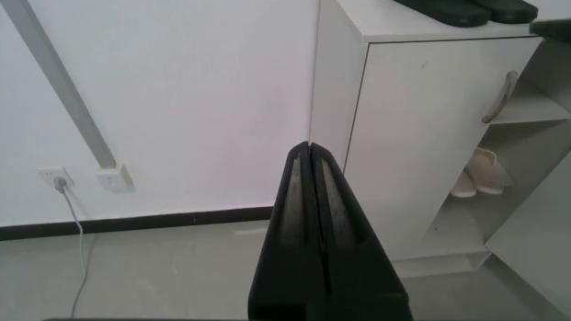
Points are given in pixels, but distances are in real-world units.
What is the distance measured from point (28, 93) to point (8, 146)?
0.177 m

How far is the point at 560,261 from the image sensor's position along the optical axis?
624mm

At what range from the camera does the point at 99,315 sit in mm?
767

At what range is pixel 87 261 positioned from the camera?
0.877 metres

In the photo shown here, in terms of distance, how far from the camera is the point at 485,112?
465 mm

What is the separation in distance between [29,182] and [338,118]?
0.825 m

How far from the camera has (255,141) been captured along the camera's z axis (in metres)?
0.775

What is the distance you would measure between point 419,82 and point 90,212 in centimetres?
93.0

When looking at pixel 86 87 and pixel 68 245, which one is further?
pixel 68 245

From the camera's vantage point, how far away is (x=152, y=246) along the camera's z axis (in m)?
0.912

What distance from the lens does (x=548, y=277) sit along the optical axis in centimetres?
65.6

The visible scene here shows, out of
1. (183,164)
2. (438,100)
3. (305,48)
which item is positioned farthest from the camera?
(183,164)

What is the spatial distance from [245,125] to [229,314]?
49.3 cm

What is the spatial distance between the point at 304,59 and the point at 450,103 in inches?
12.50

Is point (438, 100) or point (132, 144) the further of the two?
point (132, 144)

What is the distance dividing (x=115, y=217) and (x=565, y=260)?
44.89 inches

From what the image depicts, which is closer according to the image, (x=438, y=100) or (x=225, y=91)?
(x=438, y=100)

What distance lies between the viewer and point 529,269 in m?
0.691

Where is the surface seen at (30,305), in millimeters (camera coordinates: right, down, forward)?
(-695, 397, 797)

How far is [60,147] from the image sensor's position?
28.22 inches

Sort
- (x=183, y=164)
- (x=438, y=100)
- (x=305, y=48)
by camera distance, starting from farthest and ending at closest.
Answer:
(x=183, y=164) > (x=305, y=48) > (x=438, y=100)

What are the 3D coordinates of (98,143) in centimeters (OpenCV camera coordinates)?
(-45.1, -4.2, 71.3)

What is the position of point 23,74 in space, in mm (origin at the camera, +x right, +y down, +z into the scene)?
(-528, -174, 596)
